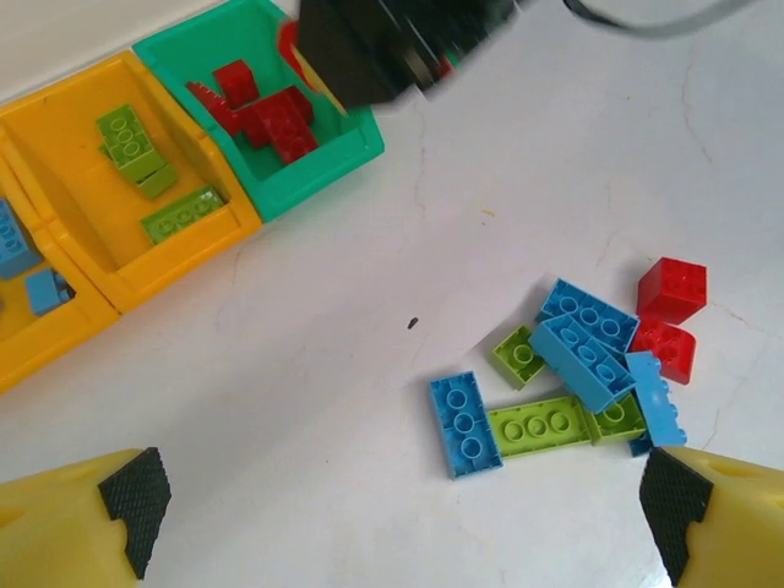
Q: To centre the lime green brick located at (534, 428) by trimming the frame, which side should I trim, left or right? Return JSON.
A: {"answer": "left"}
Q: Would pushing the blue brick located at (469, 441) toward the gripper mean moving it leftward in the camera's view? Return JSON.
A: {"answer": "yes"}
